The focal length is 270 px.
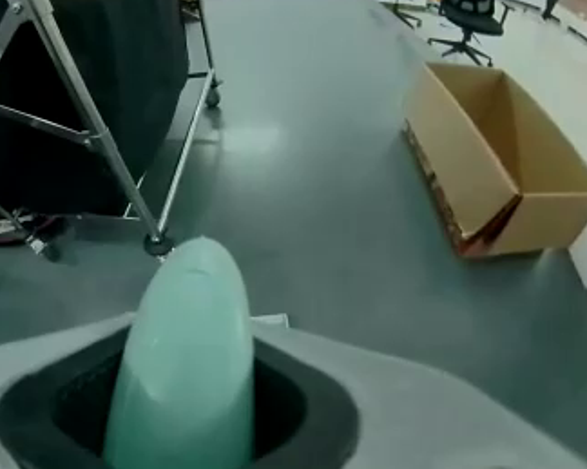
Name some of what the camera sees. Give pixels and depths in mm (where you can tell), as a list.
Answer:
- black folding cart [82, 57]: 256 mm
- handle [178, 384]

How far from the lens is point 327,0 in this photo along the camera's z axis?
2316mm

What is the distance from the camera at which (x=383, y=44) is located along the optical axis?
1.72m

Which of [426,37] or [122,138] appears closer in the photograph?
[122,138]

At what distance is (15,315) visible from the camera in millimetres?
558

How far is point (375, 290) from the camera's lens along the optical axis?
2.635 ft

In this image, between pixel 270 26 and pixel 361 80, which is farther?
pixel 270 26

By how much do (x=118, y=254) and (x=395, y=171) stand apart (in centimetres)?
101.1

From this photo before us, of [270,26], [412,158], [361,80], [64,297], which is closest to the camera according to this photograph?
[64,297]

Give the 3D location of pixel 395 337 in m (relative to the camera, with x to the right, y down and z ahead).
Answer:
(0.271, 0.265, 0.745)

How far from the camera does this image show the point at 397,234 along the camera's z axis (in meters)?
0.90

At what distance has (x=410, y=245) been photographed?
889mm

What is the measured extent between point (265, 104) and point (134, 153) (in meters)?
0.85

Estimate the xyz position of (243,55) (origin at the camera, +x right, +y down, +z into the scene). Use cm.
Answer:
(-24.1, -110.4, 146.9)

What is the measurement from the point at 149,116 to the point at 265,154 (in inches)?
20.94

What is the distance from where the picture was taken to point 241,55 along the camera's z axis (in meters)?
1.47

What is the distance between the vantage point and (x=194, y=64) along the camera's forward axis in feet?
4.01

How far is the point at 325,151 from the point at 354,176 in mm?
152
